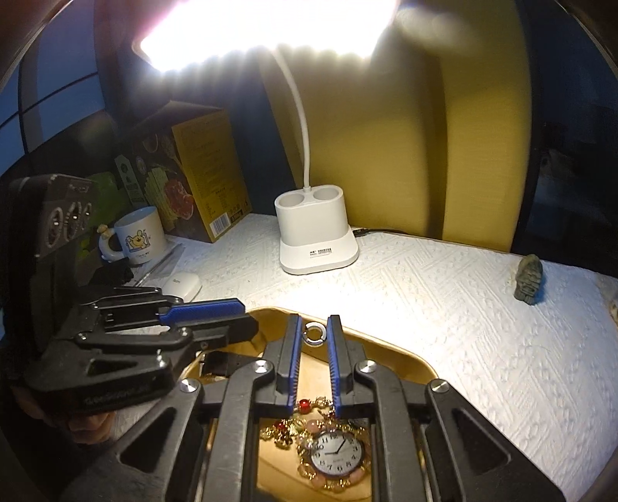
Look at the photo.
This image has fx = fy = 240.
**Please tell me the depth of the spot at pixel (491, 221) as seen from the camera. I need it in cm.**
23.5 centimeters

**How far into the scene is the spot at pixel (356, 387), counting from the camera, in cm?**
7.2 centimeters

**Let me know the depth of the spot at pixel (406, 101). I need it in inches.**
8.4 inches

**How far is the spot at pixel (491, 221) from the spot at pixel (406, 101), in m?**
0.180 meters

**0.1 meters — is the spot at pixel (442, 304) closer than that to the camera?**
No

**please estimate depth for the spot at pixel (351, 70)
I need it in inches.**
8.2 inches

